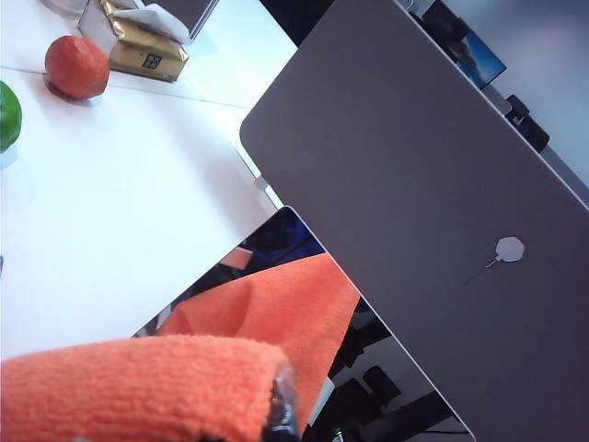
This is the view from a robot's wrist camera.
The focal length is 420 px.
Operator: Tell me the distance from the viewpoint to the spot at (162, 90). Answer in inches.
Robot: 28.1 in
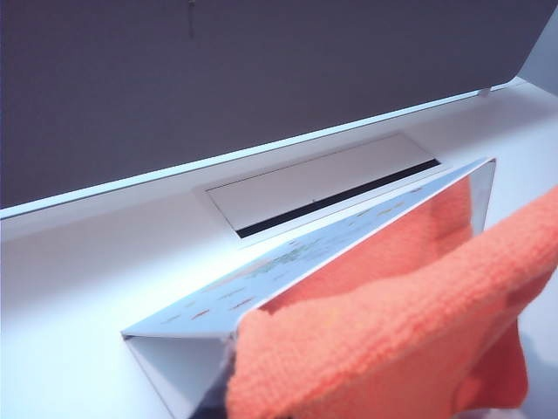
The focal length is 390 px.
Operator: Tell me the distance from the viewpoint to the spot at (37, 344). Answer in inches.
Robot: 13.3 in
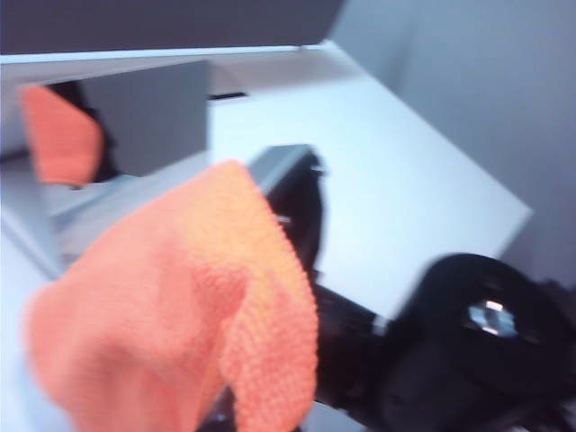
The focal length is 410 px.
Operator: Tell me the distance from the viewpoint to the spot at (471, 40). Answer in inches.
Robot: 46.3 in
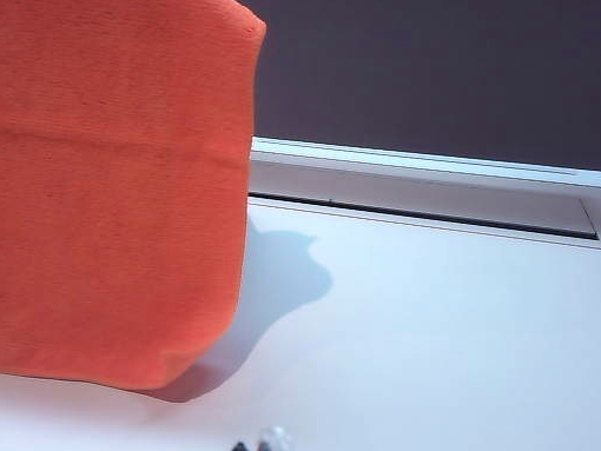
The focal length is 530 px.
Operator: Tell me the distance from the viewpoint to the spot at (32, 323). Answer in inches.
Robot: 12.7 in
